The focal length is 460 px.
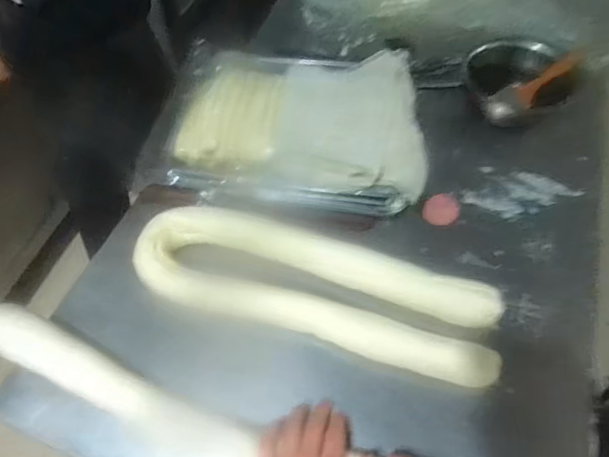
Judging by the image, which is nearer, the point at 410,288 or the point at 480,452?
the point at 480,452

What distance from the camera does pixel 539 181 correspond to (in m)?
0.758

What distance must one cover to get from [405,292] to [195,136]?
386 millimetres

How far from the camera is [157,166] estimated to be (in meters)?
0.693

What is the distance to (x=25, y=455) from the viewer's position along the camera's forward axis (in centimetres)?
131.0

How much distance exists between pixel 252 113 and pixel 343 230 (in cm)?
22.8

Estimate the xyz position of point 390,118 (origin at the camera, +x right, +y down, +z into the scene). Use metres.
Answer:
(0.125, -0.162, 0.684)

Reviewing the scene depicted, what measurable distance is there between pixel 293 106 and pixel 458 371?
42.4 cm

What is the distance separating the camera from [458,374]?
0.564 metres

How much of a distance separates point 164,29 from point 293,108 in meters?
1.039

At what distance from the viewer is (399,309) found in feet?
2.093

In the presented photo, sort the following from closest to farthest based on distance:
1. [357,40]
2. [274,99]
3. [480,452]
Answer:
[480,452] < [274,99] < [357,40]

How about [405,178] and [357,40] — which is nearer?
[405,178]

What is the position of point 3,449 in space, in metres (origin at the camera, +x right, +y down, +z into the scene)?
(-0.878, 0.646, 1.284)

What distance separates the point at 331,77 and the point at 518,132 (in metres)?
0.362

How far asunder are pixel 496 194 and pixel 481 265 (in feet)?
0.453

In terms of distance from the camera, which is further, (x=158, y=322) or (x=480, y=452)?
(x=158, y=322)

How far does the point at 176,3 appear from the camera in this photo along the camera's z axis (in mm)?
1571

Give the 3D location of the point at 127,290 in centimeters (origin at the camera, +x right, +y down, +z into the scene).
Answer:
(-25.6, 8.9, 64.7)

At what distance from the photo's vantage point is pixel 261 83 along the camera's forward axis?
28.58 inches

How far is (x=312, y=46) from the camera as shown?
0.954 m

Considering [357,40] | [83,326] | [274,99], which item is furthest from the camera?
[357,40]

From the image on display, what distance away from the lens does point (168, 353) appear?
0.639 m
